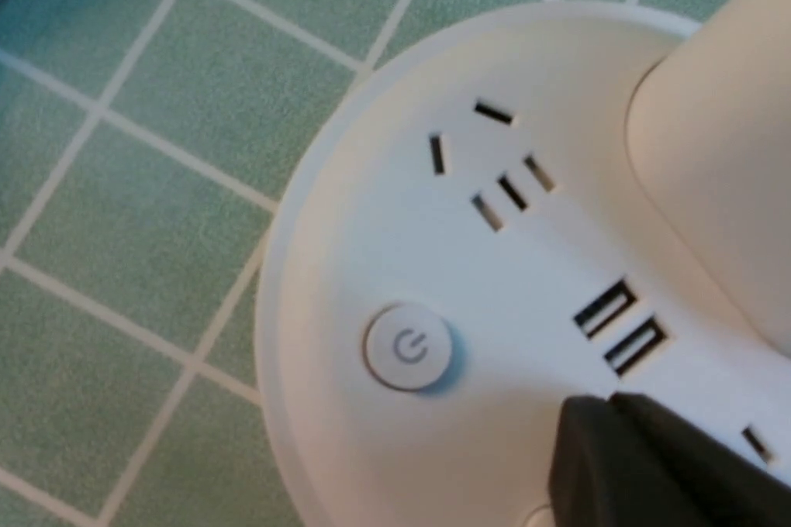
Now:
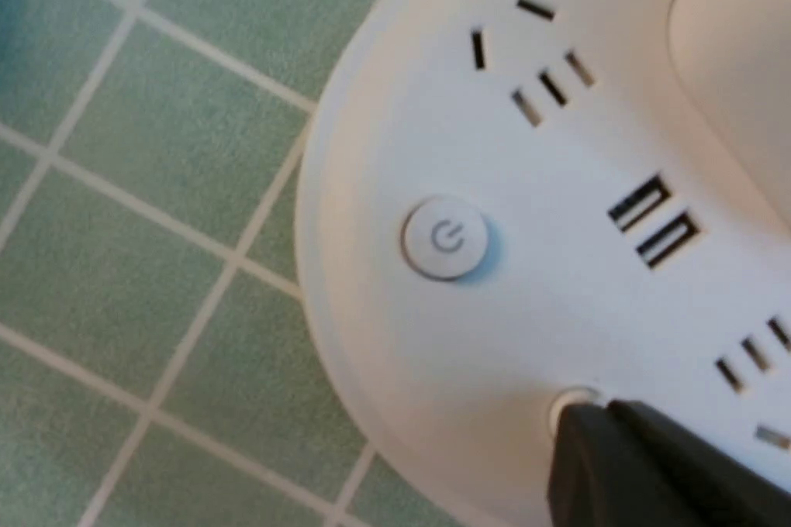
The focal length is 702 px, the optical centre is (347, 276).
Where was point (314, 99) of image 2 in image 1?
[277, 199]
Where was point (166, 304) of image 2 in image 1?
[119, 412]
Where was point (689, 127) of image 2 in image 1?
[652, 232]
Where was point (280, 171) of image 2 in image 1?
[242, 272]
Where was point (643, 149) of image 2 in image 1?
[606, 255]
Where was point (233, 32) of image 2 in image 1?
[197, 134]
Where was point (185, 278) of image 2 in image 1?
[141, 384]
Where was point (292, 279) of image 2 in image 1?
[253, 385]
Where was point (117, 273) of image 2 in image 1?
[68, 378]
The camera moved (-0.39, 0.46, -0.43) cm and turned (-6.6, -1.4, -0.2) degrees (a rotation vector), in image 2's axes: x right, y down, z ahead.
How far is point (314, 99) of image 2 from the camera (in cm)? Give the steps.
Match in image 1: (277, 199)
Lens distortion: small
Corrected for the turn = (277, 199) rotated by (6.6, 1.4, 0.2) degrees = (294, 116)
Disparity in x = 294 − 314 = -20 px
Pixels from centre = 294 − 347 = -53 px
Depth = (focal length × move right − pixels from centre × move ahead) ÷ disparity = (702 × (-0.39) − (-53) × (-0.43)) ÷ (-20) = (-273.78 − 22.79) ÷ (-20) = -296.57 ÷ (-20) = 14.8 cm
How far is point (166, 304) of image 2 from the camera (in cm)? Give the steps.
Match in image 1: (119, 412)
Lens distortion: small
Corrected for the turn = (119, 412) rotated by (6.6, 1.4, 0.2) degrees = (141, 328)
Disparity in x = 141 − 166 = -25 px
Pixels from centre = 141 − 347 = -206 px
Depth = (focal length × move right − pixels from centre × move ahead) ÷ disparity = (702 × (-0.39) − (-206) × (-0.43)) ÷ (-25) = (-273.78 − 88.58) ÷ (-25) = -362.36 ÷ (-25) = 14.5 cm
